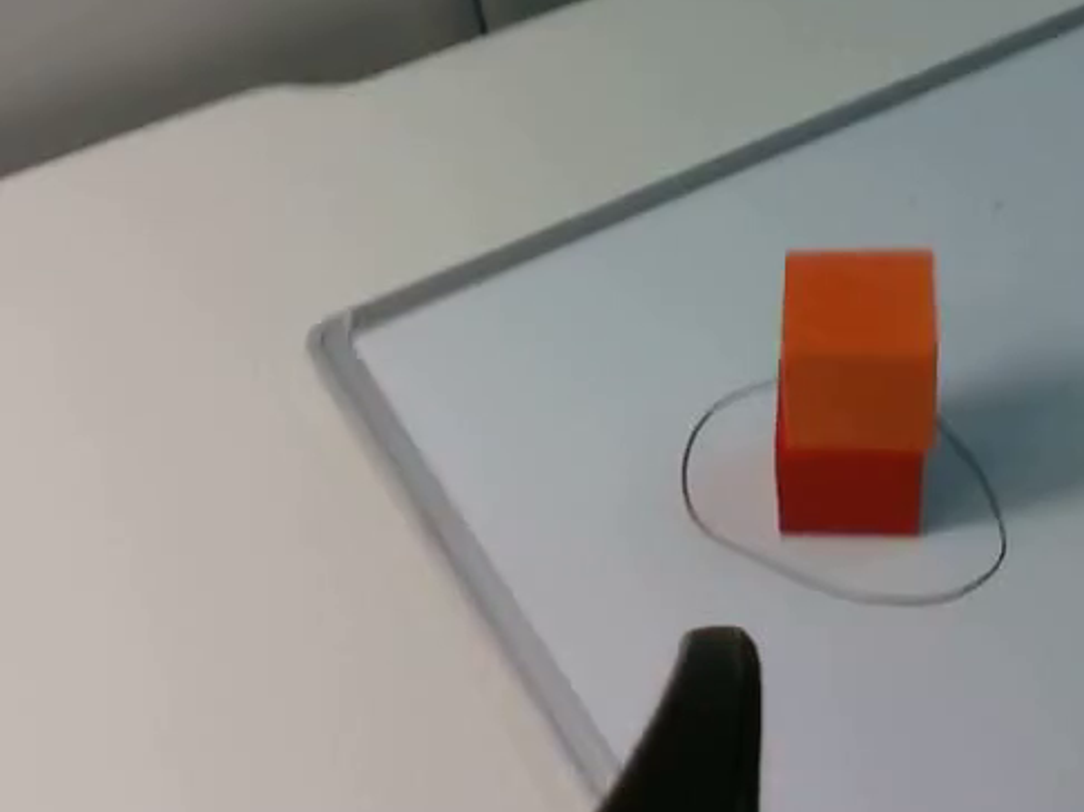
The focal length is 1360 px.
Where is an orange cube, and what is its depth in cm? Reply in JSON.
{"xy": [859, 306], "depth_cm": 43.6}
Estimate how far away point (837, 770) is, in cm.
42.8
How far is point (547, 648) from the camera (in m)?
0.47
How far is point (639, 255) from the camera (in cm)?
62.1
